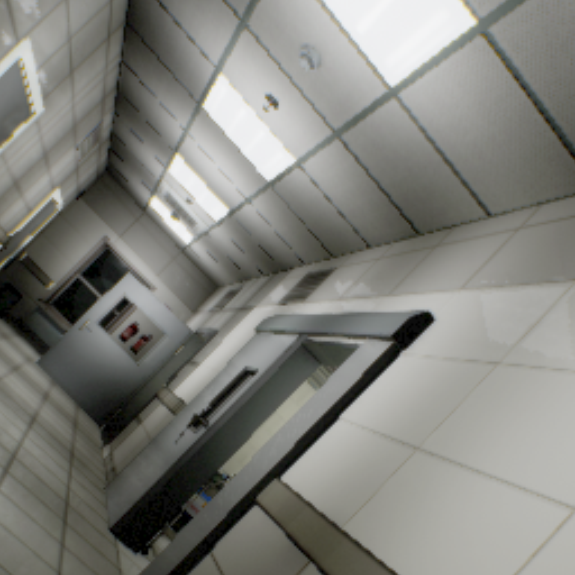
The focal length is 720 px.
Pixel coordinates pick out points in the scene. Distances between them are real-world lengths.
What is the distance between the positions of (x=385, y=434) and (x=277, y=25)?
302 cm

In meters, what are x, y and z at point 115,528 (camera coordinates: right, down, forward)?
(-1.32, 1.87, 5.23)

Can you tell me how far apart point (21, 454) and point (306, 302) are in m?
3.05

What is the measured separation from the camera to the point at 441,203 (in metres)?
5.13

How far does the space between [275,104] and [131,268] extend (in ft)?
28.2

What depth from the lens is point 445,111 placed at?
14.2 ft

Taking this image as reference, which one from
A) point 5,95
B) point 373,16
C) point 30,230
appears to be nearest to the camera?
point 373,16

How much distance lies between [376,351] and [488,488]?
1742mm

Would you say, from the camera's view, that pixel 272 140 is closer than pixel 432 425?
No

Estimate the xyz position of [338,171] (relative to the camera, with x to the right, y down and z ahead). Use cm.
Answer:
(39, -86, 604)

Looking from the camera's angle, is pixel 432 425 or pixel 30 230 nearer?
pixel 432 425

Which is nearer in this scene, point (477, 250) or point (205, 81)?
point (477, 250)

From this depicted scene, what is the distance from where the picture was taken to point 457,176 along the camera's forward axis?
4.75 meters

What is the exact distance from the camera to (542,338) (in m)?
2.97

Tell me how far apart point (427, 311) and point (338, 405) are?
71cm

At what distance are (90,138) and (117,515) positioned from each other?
6291 millimetres

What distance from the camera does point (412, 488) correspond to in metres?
2.71

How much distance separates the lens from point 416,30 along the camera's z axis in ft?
13.3

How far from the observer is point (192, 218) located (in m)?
11.1

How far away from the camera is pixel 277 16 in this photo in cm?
502

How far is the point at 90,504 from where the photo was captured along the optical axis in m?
5.53

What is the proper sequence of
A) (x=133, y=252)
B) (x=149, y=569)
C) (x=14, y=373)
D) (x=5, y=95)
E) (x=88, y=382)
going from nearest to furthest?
(x=149, y=569), (x=5, y=95), (x=14, y=373), (x=88, y=382), (x=133, y=252)

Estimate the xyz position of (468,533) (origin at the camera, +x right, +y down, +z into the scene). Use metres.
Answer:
(0.58, 0.80, 2.23)
